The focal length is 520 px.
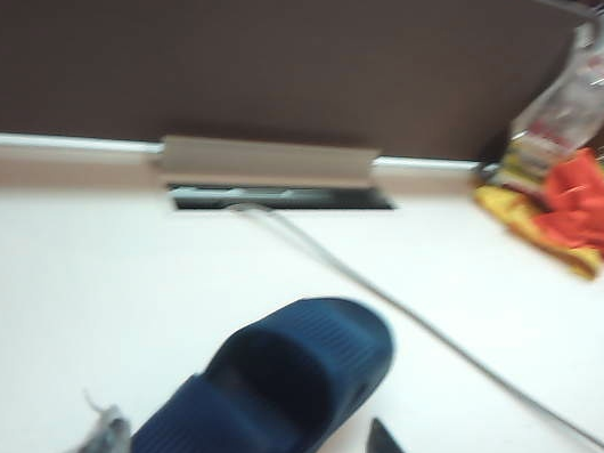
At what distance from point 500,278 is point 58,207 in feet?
2.001

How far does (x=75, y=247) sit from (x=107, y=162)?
18.4 centimetres

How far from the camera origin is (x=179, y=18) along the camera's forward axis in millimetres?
629

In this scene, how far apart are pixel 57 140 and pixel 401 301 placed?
0.502 m

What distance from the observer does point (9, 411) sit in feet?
1.303

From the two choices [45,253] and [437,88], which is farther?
[437,88]

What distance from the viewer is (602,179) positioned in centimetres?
89.4

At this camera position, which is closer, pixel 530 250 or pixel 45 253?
pixel 45 253

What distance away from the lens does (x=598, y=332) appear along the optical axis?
0.731 m

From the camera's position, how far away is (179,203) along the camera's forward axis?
2.235ft

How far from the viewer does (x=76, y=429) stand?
0.402 meters

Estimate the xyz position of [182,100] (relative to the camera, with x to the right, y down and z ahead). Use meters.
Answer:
(-0.163, -0.171, 0.707)

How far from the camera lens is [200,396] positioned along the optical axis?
1.230 feet

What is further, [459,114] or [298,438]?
[459,114]

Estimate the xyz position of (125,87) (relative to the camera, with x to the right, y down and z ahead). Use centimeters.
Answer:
(-22.6, -17.8, 66.3)

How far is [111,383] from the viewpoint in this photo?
442 millimetres

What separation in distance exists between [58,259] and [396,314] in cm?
38.8

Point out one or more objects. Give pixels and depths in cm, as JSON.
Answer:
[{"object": "slippers", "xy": [275, 401], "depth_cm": 38.6}]
